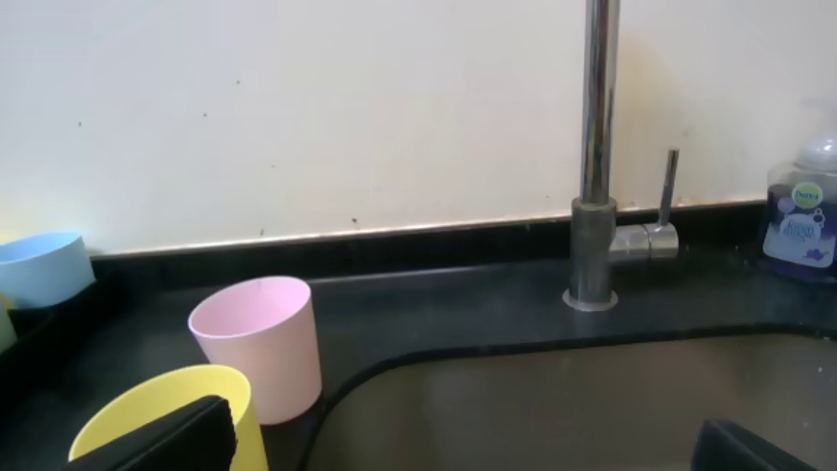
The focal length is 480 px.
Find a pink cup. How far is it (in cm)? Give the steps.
Position in the image: (237, 321)
Opposite edges: (235, 285), (310, 407)
Size in pixels = √((310 - 235)² + (407 - 285)²) = 143 px
True size ≈ 10.0 cm
Distance = focal length · true size / size in pixels = 480 · 10.0 / 143 = 33.6 cm
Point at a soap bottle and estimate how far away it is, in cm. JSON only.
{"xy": [821, 189], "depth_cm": 39.3}
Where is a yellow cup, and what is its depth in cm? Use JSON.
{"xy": [176, 387], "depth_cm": 25.3}
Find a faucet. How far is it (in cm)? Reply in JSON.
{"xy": [608, 244], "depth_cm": 38.7}
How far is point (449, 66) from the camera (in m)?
0.432
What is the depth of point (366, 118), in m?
0.449
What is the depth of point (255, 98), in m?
0.439
